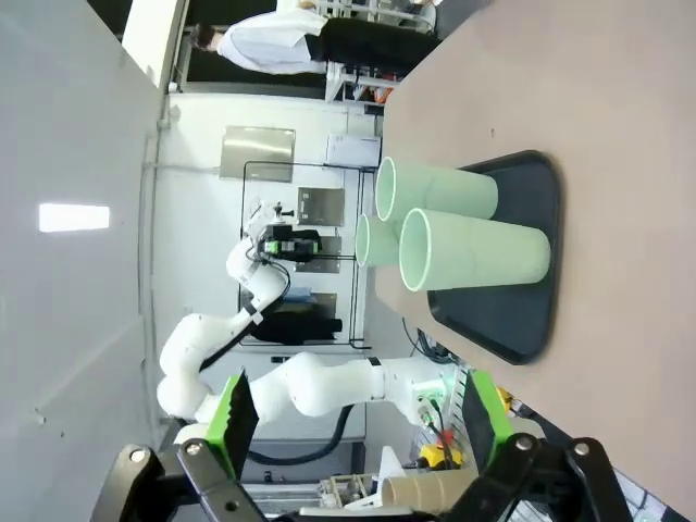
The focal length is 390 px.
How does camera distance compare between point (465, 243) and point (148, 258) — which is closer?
point (465, 243)

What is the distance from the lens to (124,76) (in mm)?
2814

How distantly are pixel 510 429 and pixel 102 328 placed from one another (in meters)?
3.53

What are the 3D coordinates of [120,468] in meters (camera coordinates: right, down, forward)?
(-0.060, 0.050, 0.080)

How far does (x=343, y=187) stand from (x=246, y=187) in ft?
3.48

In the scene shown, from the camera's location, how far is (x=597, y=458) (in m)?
0.08

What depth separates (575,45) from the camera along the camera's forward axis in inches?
13.44

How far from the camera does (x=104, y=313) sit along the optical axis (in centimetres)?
291.2

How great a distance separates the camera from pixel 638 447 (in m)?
0.26

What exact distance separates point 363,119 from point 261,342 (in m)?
2.72

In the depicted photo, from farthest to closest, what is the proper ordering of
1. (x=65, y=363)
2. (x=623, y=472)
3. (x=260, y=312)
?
(x=65, y=363), (x=260, y=312), (x=623, y=472)

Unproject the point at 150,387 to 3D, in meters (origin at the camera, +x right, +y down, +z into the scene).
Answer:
(-2.262, 1.285, 3.879)

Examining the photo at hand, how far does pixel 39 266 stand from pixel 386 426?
331.4 centimetres

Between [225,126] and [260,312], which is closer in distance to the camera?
[260,312]

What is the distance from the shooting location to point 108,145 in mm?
2773

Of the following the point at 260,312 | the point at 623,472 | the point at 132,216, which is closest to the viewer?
the point at 623,472

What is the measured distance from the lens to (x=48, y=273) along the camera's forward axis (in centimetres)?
203.5

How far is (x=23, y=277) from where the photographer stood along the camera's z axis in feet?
5.73

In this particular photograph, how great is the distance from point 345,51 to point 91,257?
2.42m

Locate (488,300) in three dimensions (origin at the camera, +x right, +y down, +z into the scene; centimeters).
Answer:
(19.2, 4.0, 53.8)

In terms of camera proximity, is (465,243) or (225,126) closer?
(465,243)

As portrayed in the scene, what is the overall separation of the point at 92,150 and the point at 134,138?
878 mm

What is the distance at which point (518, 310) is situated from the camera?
1.520 ft
